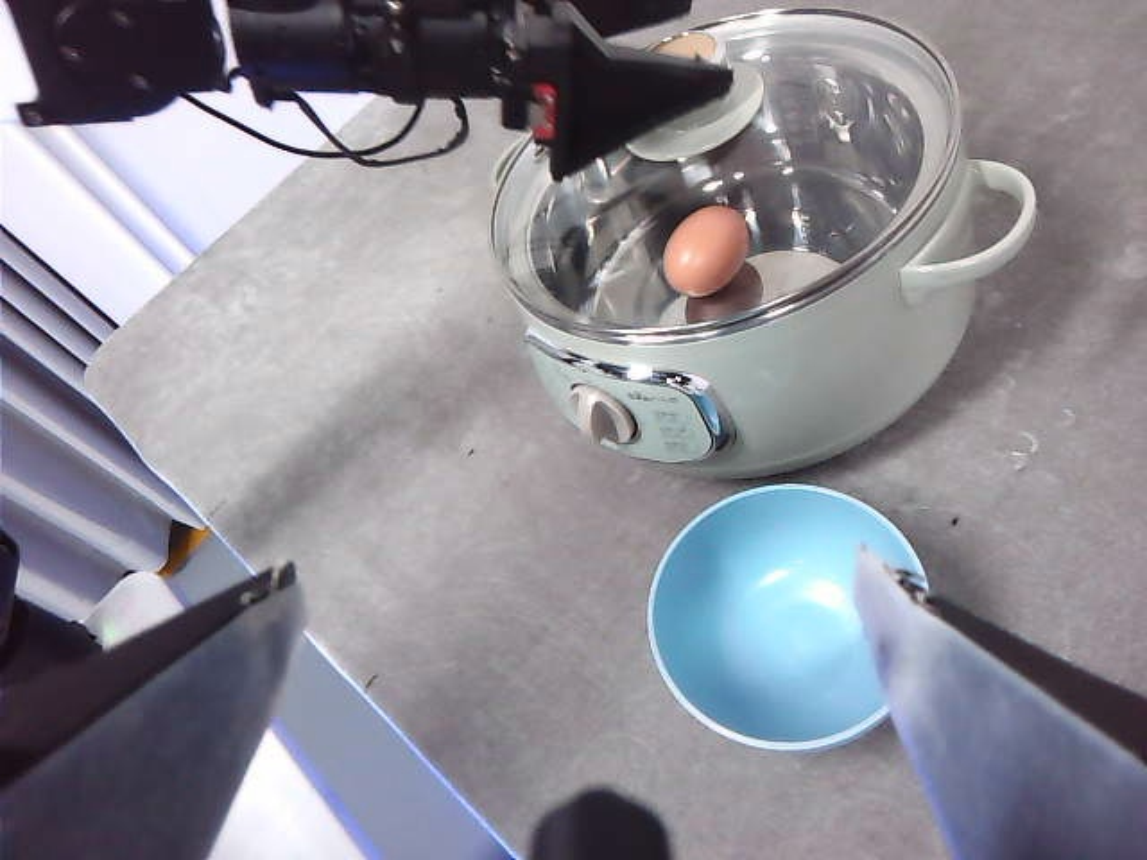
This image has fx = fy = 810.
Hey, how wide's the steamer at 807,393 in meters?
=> ~0.236 m
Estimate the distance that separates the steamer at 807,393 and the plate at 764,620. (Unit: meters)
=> ~0.113 m
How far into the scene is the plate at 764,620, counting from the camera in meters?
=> ~0.392 m
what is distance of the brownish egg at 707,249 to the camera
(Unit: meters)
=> ~0.451 m
